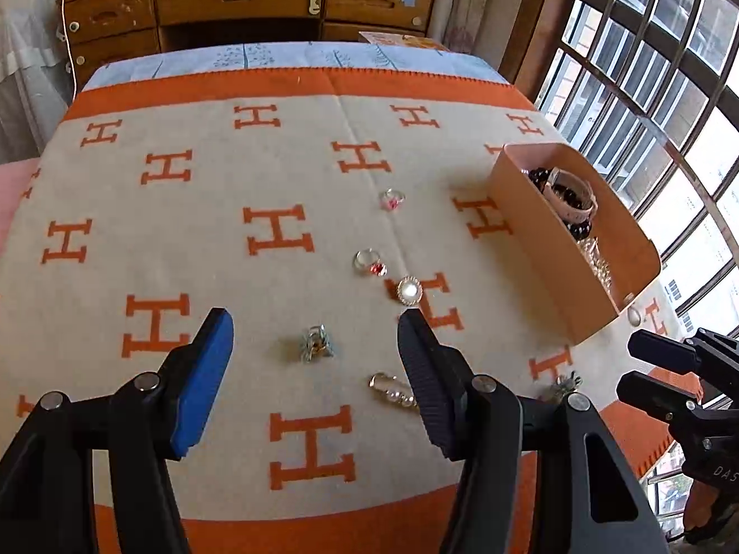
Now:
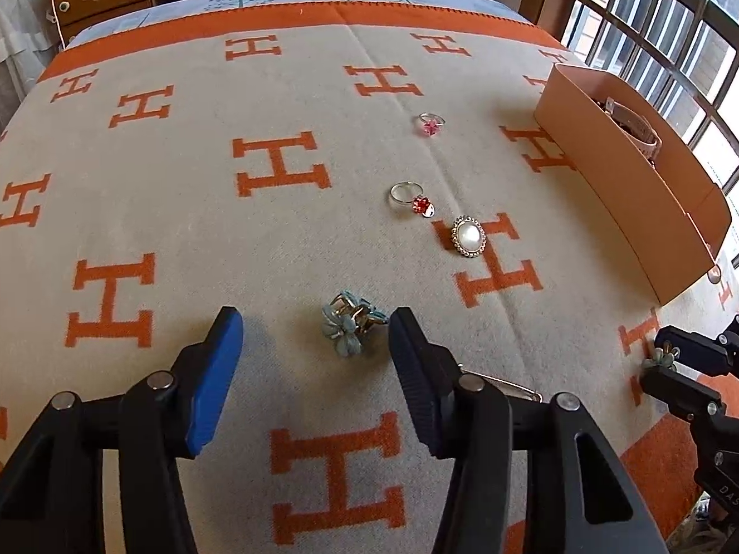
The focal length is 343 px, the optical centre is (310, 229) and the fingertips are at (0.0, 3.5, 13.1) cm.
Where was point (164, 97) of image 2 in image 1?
[185, 161]
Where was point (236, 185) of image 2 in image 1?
[247, 246]
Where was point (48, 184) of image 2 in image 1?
[91, 228]
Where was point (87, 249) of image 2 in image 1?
[134, 286]
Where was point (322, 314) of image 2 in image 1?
[303, 341]
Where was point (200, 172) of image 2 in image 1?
[219, 233]
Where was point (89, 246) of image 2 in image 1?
[136, 284]
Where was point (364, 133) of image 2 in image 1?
[341, 208]
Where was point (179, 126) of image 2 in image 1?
[199, 190]
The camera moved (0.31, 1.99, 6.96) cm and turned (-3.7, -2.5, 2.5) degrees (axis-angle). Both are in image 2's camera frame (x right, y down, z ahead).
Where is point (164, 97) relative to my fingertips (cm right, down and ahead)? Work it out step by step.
In image 1: (185, 161)
Lens distortion: too large to triangulate
Depth by eye ≈ 21.6 cm
Right of the camera ≈ -10.5 cm
Down from the camera ≈ -9.4 cm
From the fingertips = (right, down, depth) - fingertips = (-10.5, -9.4, 21.6) - (0.0, 3.5, 13.1) = (-10.5, -12.9, 8.5) cm
Would the fingertips close on that exact spot? no
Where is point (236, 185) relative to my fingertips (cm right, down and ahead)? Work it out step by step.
In image 1: (247, 246)
Lens distortion: small
With the camera's turn undone = (247, 246) rotated by (3.7, 2.5, -2.5) degrees = (263, 226)
Disparity in y = 226 - 185 = 41 px
Pixels from centre = 226 - 229 = -3 px
Depth = (focal length · move down - pixels from centre · move ahead) / disparity = (343 · 1.99 - (-3) · 6.96) / 41 = (682.57 - (-20.88)) / 41 = 703.45 / 41 = 17.2 cm
Right of the camera = (x - centre x) · depth / focal length = (236 - 310) · 17.2 / 343 = -3.7 cm
Down from the camera = (y - centre y) · depth / focal length = (185 - 229) · 17.2 / 343 = -2.2 cm
From the fingertips = (right, down, depth) - fingertips = (-3.7, -2.2, 17.2) - (0.0, 3.5, 13.1) = (-3.7, -5.7, 4.1) cm
Would the fingertips close on that exact spot? no
